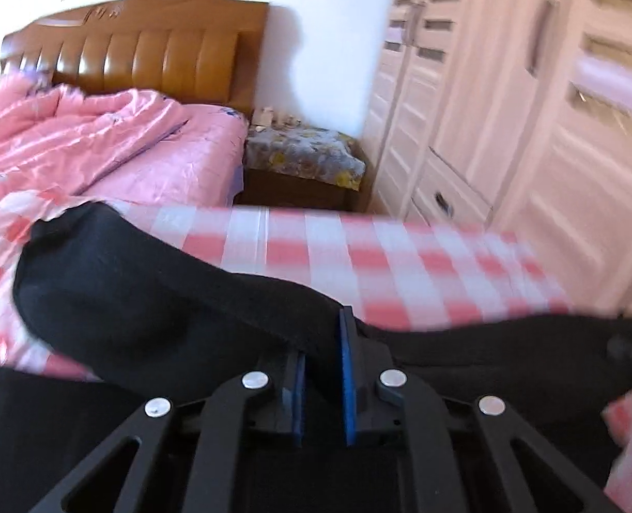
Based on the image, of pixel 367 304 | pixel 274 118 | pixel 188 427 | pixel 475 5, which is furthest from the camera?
pixel 274 118

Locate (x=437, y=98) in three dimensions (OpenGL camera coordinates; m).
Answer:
(0.403, 0.525, -0.917)

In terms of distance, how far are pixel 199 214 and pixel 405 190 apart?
0.89 meters

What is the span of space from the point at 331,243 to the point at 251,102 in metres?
1.31

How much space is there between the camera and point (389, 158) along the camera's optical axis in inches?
50.99

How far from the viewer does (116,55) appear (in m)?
1.13

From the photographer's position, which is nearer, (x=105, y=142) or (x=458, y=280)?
(x=458, y=280)

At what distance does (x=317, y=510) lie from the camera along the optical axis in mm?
114

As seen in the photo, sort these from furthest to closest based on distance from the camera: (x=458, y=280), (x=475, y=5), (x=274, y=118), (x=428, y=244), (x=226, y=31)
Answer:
1. (x=274, y=118)
2. (x=226, y=31)
3. (x=475, y=5)
4. (x=428, y=244)
5. (x=458, y=280)

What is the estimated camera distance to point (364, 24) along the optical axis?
1.32 meters

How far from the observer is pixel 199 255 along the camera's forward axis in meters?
0.39

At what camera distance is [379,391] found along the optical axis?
7.4 centimetres

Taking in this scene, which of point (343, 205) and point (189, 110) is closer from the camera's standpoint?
point (189, 110)

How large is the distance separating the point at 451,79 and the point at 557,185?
537mm

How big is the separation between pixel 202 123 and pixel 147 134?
285 mm

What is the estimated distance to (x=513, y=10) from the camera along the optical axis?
1.643 feet

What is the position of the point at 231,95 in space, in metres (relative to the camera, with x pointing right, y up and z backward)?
(-0.426, 0.791, -1.400)

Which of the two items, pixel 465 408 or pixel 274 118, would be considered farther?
pixel 274 118

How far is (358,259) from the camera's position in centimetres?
44.0

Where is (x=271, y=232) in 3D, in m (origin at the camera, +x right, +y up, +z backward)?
(-0.063, 0.034, -0.452)

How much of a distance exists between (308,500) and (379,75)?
169.6 centimetres

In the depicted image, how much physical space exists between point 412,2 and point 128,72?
1373 millimetres

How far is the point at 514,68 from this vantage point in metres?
0.56
